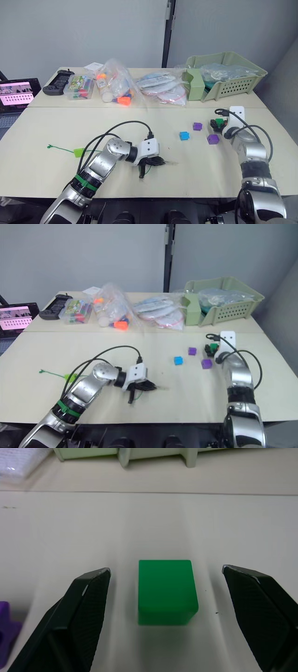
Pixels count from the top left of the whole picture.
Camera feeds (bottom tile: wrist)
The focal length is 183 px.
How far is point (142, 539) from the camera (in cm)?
14.0
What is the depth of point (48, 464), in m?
0.20
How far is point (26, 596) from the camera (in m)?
0.11
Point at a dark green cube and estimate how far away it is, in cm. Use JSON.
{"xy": [166, 591], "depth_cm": 8.6}
